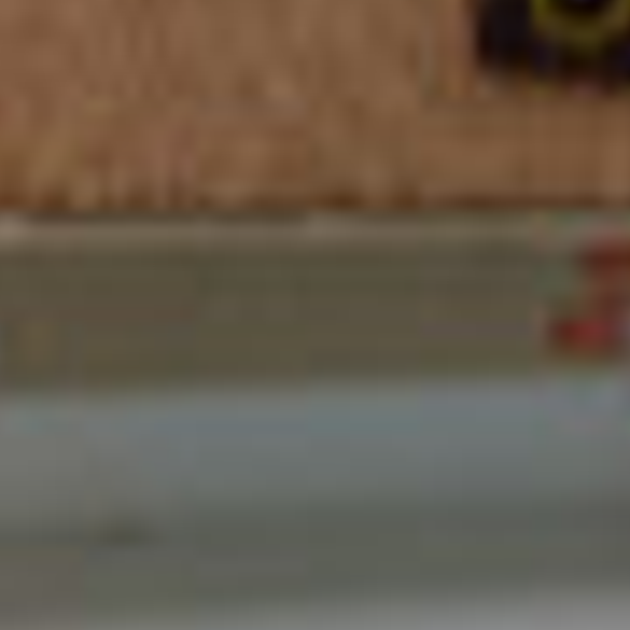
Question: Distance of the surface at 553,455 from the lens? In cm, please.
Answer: About 32.8 centimetres

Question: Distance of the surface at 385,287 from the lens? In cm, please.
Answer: About 25.1 centimetres

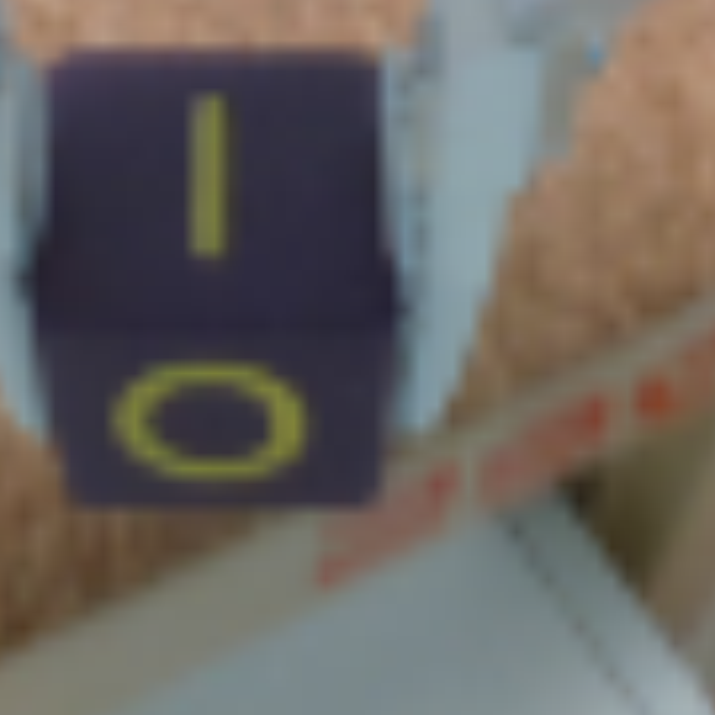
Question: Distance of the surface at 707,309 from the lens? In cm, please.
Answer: About 24.3 centimetres

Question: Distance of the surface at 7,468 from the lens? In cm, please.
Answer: About 22.5 centimetres

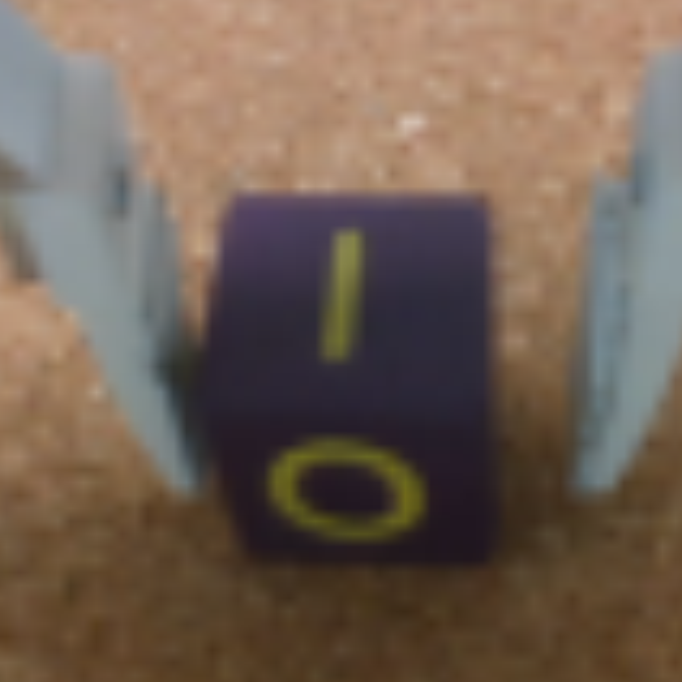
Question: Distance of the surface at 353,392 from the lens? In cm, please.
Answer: About 15.1 centimetres

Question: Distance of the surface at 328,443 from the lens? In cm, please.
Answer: About 15.6 centimetres

